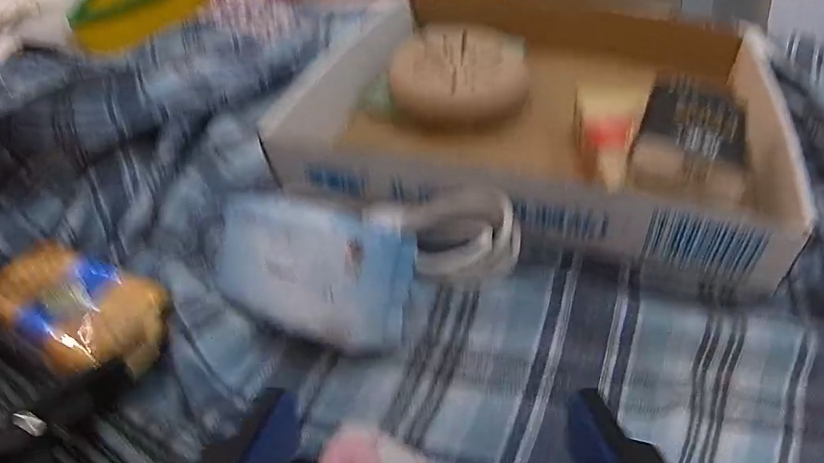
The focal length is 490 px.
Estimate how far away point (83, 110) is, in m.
0.242
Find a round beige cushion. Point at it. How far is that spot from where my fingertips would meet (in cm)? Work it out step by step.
Where the fingertips would meet: pixel (435, 401), depth ≈ 12.9 cm
Round beige cushion: pixel (461, 80), depth ≈ 25.6 cm
Ahead = object depth - fingertip depth = 25.6 - 12.9 = 12.7 cm
Right of the fingertips ≈ 1.5 cm
Down from the fingertips ≈ -13.9 cm
Total distance = √(ahead² + right² + down²) = √(12.7² + 1.5² + (-13.9)²) = 18.9 cm
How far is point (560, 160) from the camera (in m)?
0.238
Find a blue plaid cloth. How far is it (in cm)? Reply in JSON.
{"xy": [593, 336], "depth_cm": 17.2}
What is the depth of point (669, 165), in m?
0.176
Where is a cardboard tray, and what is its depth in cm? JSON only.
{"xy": [521, 195], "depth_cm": 18.5}
